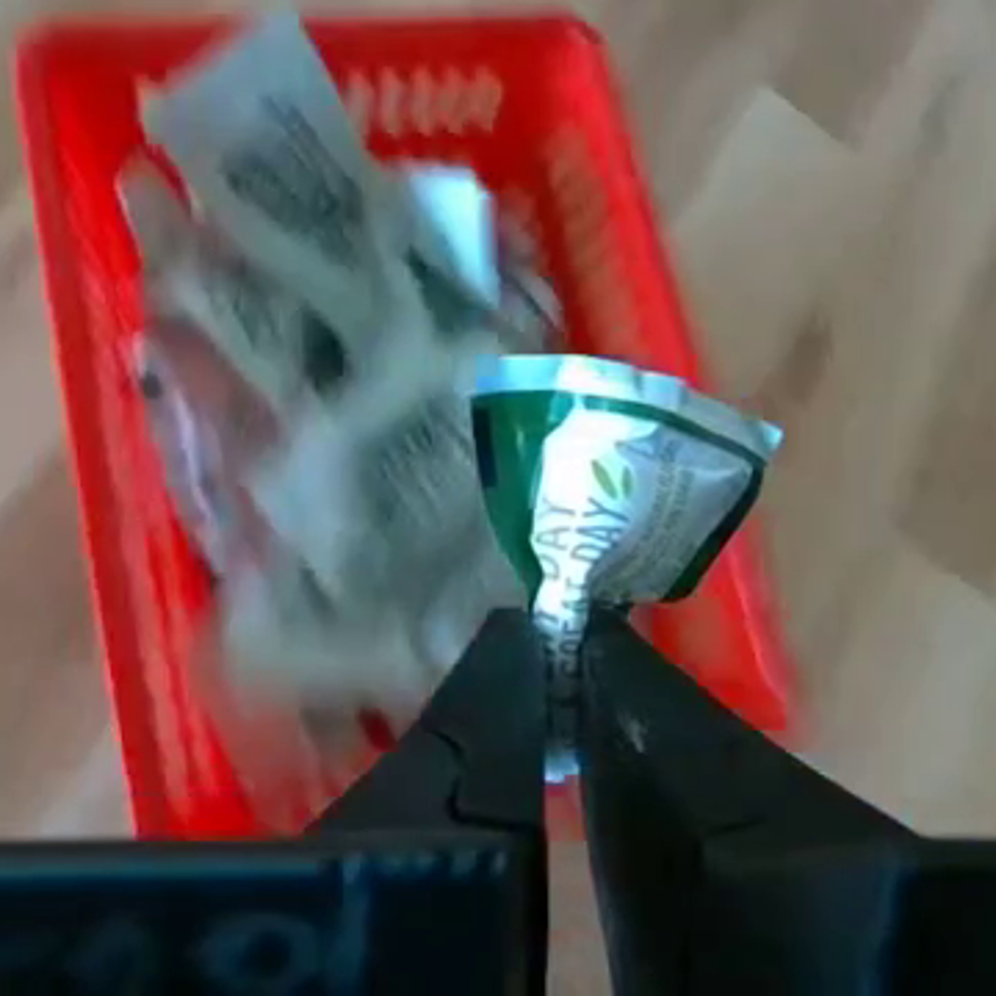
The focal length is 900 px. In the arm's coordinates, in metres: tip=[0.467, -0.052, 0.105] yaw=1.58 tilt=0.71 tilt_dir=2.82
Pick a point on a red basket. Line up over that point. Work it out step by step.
Red basket: pixel (480, 92)
Going straight down, the gripper lands at: (411, 724)
Gap right in the picture: about 0.002 m
Gap up in the picture: about 0.131 m
Picture right, in the arm's axes = (cos(yaw), sin(yaw)) = (cos(1.58), sin(1.58)) = (-0.009, 1.000)
Picture up, in the arm's axes = (-sin(yaw), cos(yaw)) = (-1.000, -0.009)
Move = gap right * picture right + gap up * picture up = 0.002 * (-0.009, 1.000) + 0.131 * (-1.000, -0.009) = (-0.131, 0.001) m
Target = tip + move = (0.467, -0.052) + (-0.131, 0.001) = (0.336, -0.051) m
Distance to move = sqrt((-0.131)^2 + 0.001^2) = 0.131 m
Lined up before the move (within 0.02 m)? 0.131 >= 0.02, so no
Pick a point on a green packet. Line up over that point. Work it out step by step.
Green packet: pixel (621, 460)
Going straight down, the gripper lands at: (411, 724)
Gap right in the picture: about 0.004 m
Gap up in the picture: about 0.024 m
Picture right, in the arm's axes = (cos(yaw), sin(yaw)) = (cos(1.58), sin(1.58)) = (-0.009, 1.000)
Picture up, in the arm's axes = (-sin(yaw), cos(yaw)) = (-1.000, -0.009)
Move = gap right * picture right + gap up * picture up = 0.004 * (-0.009, 1.000) + 0.024 * (-1.000, -0.009) = (-0.024, 0.004) m
Target = tip + move = (0.467, -0.052) + (-0.024, 0.004) = (0.443, -0.048) m
Distance to move = sqrt((-0.024)^2 + 0.004^2) = 0.024 m
Lined up before the move (within 0.02 m)? 0.024 >= 0.02, so no
